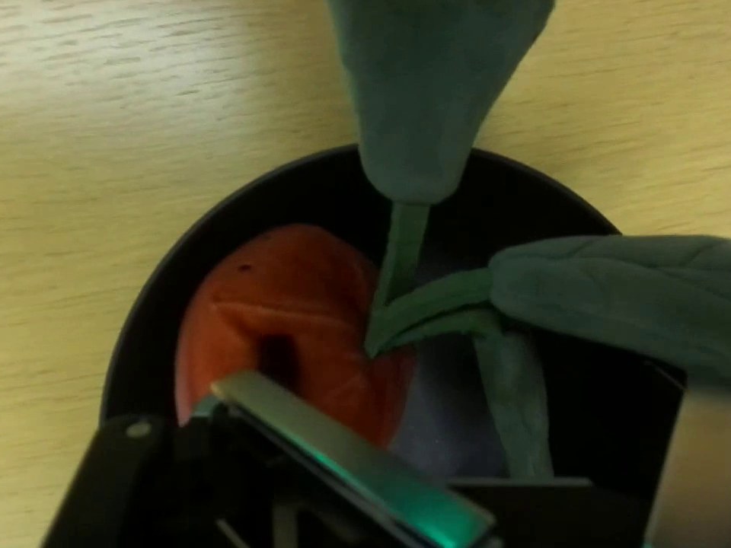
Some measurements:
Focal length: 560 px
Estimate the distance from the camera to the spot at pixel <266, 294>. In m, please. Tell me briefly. 0.159 m from the camera.
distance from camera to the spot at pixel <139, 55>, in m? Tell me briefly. Approximately 0.210 m.
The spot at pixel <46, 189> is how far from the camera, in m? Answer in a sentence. The depth is 0.209 m.
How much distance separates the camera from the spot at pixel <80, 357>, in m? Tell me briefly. Around 0.213 m.
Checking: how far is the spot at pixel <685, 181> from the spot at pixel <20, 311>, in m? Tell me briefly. Somewhere around 0.268 m.
